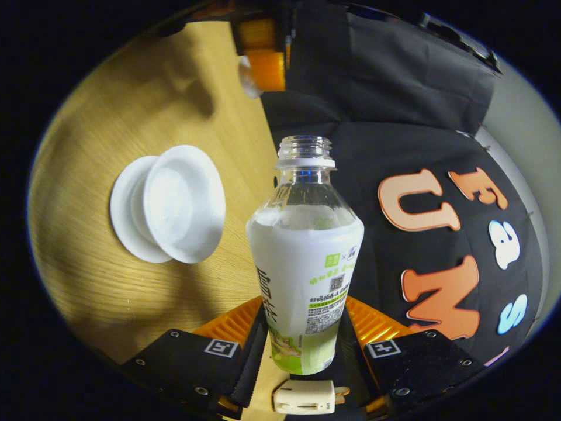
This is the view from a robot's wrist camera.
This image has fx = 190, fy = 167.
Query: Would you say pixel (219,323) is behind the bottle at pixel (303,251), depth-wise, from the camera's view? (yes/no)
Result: Yes.
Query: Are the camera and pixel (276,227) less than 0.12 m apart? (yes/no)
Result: Yes.
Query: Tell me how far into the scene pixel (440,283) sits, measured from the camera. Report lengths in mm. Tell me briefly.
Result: The depth of pixel (440,283) is 371 mm.
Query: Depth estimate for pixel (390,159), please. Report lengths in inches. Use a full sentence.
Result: Seen from the camera, pixel (390,159) lies at a depth of 27.0 in.
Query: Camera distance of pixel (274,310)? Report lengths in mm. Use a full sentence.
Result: In this image, the depth of pixel (274,310) is roughly 91 mm.
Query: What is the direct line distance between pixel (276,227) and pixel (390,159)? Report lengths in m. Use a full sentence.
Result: In the real scene, pixel (276,227) and pixel (390,159) are separated by 0.816 m, point to point.
